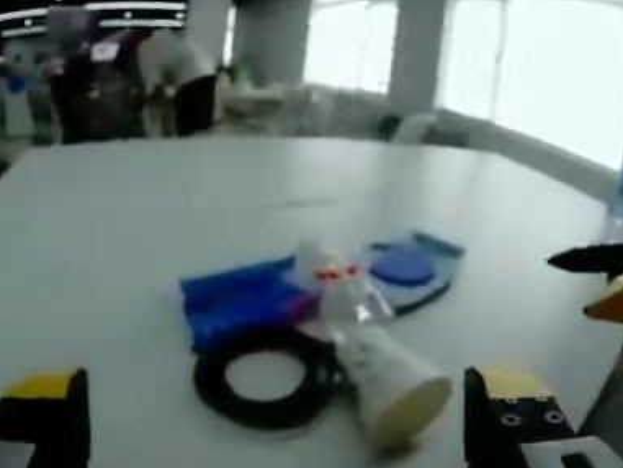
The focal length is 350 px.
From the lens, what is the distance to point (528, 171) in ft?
5.460

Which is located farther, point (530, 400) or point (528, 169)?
point (528, 169)

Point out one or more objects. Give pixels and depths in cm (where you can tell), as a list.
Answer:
- white paper cup [399,387]: 21.0 cm
- clear bottle [339,300]
- white counter [113,251]: 40.7 cm
- blue pack [244,300]: 33.6 cm

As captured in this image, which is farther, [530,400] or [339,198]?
[339,198]

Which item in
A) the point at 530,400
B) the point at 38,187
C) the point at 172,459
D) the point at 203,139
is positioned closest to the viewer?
the point at 530,400

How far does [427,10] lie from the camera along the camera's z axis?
261.5cm

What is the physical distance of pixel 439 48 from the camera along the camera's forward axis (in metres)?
2.632

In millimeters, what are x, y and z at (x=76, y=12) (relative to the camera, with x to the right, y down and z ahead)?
(-2027, -1977, 2078)

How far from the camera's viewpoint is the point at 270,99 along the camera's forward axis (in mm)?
3135

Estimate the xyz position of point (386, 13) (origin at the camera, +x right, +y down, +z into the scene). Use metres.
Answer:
(0.868, -2.334, 3.139)

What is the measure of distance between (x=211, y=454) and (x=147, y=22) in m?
6.661

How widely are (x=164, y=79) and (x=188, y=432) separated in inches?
97.32

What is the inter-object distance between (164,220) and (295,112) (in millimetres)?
2417

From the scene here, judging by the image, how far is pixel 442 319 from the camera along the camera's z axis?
1.256ft

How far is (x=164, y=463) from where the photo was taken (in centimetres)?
18.2

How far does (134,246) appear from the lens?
428 millimetres

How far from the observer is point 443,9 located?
8.093 feet

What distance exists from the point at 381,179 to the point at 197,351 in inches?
28.73
